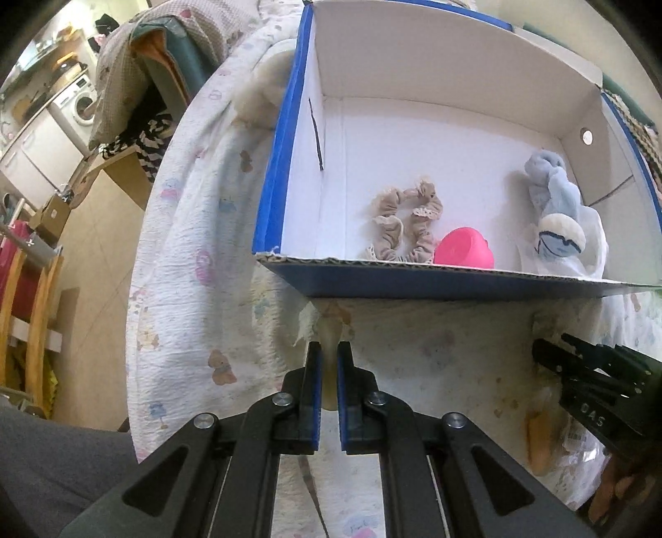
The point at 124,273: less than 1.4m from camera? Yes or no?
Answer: yes
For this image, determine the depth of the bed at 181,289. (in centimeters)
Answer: 15.6cm
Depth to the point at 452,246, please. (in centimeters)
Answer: 16.3cm
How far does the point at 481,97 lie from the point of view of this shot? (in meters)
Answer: 0.188m
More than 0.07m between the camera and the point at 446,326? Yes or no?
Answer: yes
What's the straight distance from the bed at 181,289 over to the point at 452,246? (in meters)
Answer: 0.191m
